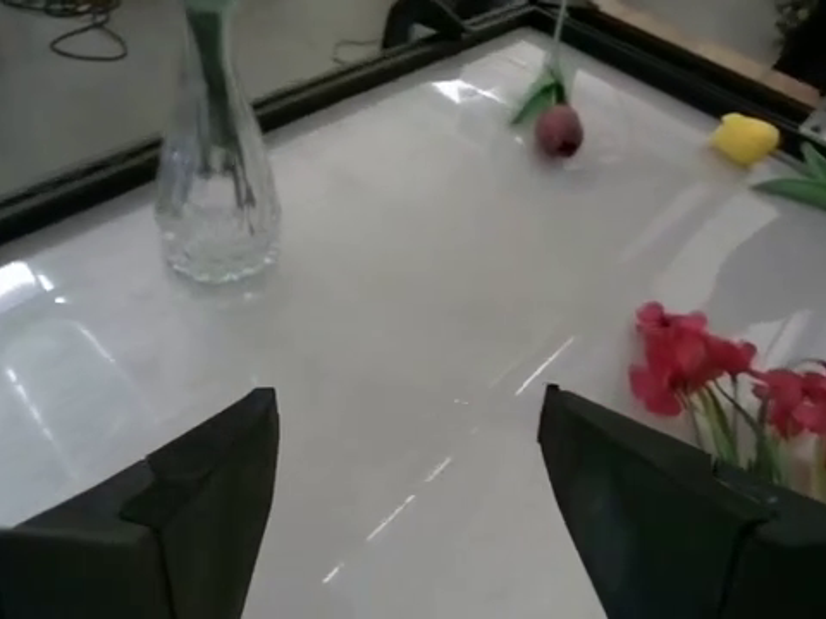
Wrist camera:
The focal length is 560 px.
> What's the approach distance from the fingertips to the red spray at <785, 399>?
0.147 meters
> is the red spray at <785, 399> on the gripper's right side
True or false?
true
